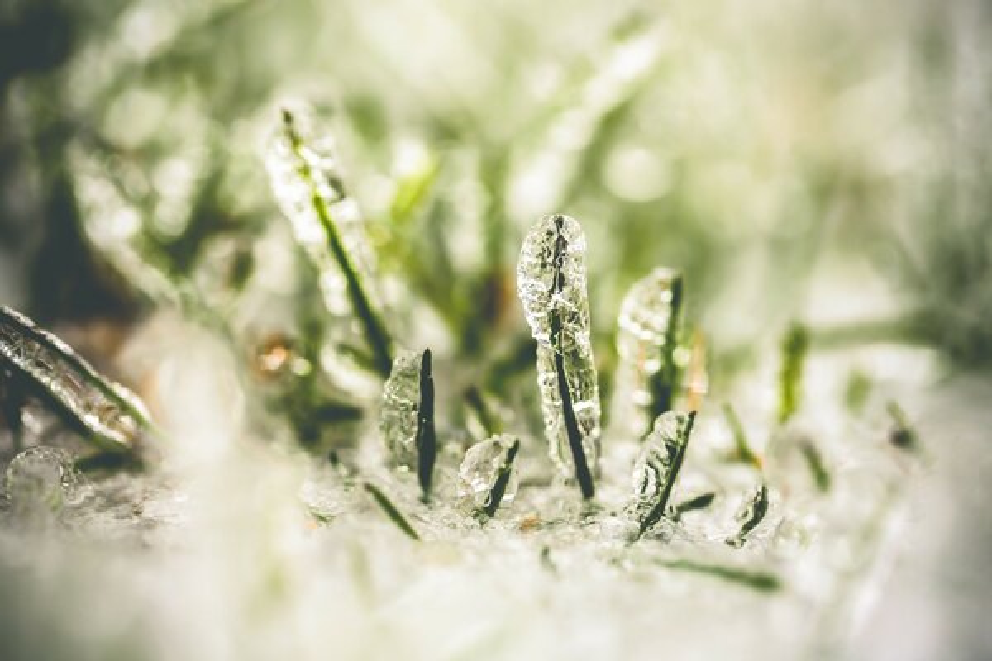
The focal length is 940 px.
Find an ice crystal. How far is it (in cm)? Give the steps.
Position in the image: (561, 341)
Opposite edges: (548, 218), (587, 496)
Apparent size = √((587 − 548)² + (496 − 218)²) = 281 px
Physical size ≈ 3.1 cm
Distance = focal length × physical size ÷ apparent size = 940 × 3.1 ÷ 281 = 10.4 cm
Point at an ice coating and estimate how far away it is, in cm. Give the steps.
Position in the image: (328, 227)
Opposite edges: (285, 111), (384, 372)
Apparent size = √((384 − 285)² + (372 − 111)²) = 279 px
Physical size ≈ 3.5 cm
Distance = focal length × physical size ÷ apparent size = 940 × 3.5 ÷ 279 = 11.8 cm
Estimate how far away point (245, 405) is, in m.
0.129
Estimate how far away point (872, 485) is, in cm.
11.2
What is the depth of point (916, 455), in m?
0.117
